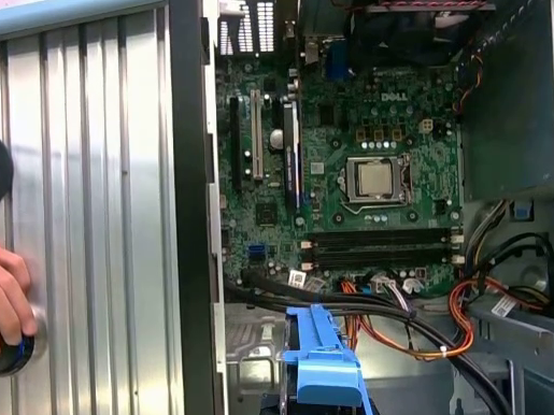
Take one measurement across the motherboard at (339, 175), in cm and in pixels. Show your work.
Actual size: about 20.4 cm
Endpoints: (337, 71), (342, 276)
Size in the image = sqrt((342 - 337)^2 + (276 - 71)^2) = 205 px
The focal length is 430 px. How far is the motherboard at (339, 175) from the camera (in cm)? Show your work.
Distance = focal length * actual size / size in the image = 430 * 20.4 / 205 = 42.8 cm
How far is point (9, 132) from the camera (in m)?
0.43
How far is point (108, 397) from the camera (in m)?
0.43
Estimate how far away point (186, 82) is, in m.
0.26
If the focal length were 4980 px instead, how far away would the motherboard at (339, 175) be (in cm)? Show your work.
Distance = focal length * actual size / size in the image = 4980 * 20.4 / 205 = 495.6 cm
